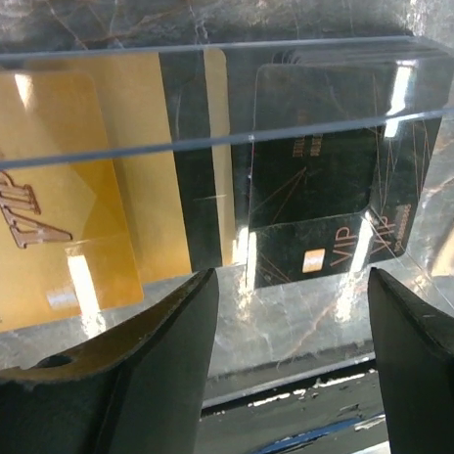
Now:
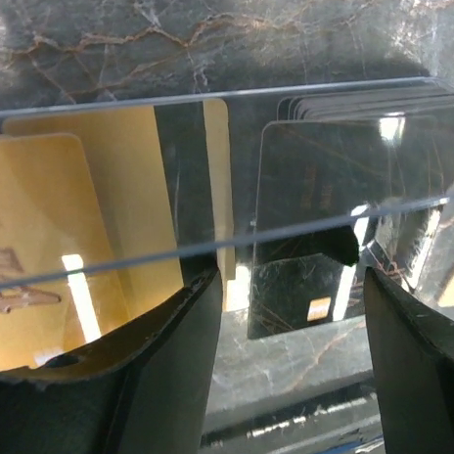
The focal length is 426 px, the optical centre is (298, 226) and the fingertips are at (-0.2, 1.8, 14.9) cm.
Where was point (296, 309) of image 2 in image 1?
[292, 259]
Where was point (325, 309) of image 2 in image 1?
[319, 262]
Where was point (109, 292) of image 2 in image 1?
[116, 232]
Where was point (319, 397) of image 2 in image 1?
[318, 372]
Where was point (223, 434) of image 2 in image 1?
[225, 405]
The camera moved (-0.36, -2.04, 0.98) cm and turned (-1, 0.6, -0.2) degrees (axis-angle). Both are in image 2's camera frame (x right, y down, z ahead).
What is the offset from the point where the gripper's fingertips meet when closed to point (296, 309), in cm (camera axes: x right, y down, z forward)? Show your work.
Match in image 1: (292, 259)
Lens distortion: small
Corrected for the turn = (292, 259) rotated by (1, -0.6, 0.2) degrees = (287, 252)
Shift in y = 252 - 309 = -57 px
Pixels from centre = 252 - 226 = 26 px
Depth = (focal length * move down - pixels from centre * move ahead) / shift = (426 * (-2.04) - 26 * 0.98) / (-57) = (-869.04 - 25.48) / (-57) = -894.52 / (-57) = 15.7 cm
Right of the camera = (x - centre x) * depth / focal length = (296 - 298) * 15.7 / 426 = -0.1 cm
Down from the camera = (y - centre y) * depth / focal length = (309 - 226) * 15.7 / 426 = 3.1 cm
Offset = (right, down, depth) - fingertips = (-0.1, 3.1, 15.7) - (-0.2, 1.8, 14.9) = (0.1, 1.3, 0.8) cm
Is that point where the fingertips would close? maybe
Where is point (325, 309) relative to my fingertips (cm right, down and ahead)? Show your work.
Match in image 1: (319, 262)
Lens distortion: small
Corrected for the turn = (319, 262) rotated by (1, -0.6, 0.2) degrees = (314, 255)
Shift in y = 255 - 309 = -54 px
Pixels from centre = 255 - 226 = 29 px
Depth = (focal length * move down - pixels from centre * move ahead) / shift = (426 * (-2.04) - 29 * 0.98) / (-54) = (-869.04 - 28.42) / (-54) = -897.46 / (-54) = 16.6 cm
Right of the camera = (x - centre x) * depth / focal length = (325 - 298) * 16.6 / 426 = 1.1 cm
Down from the camera = (y - centre y) * depth / focal length = (309 - 226) * 16.6 / 426 = 3.2 cm
Offset = (right, down, depth) - fingertips = (1.1, 3.2, 16.6) - (-0.2, 1.8, 14.9) = (1.3, 1.4, 1.7) cm
Is that point where the fingertips would close? no
